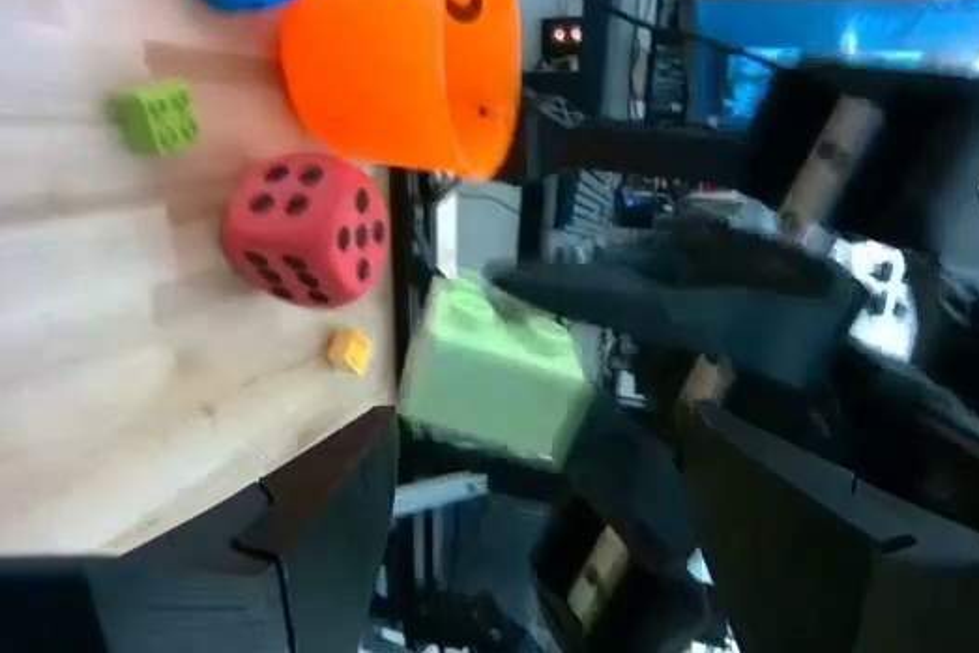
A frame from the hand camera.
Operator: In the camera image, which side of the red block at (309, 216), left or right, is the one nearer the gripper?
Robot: right
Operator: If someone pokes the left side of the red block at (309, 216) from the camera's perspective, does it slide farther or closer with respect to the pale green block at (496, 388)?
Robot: closer
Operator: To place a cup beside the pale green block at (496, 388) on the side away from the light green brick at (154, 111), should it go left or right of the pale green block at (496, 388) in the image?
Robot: right
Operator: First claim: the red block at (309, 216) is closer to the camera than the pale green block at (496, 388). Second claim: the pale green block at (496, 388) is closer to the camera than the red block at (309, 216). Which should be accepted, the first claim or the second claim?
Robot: the second claim
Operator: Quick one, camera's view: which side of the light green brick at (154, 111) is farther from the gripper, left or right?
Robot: left
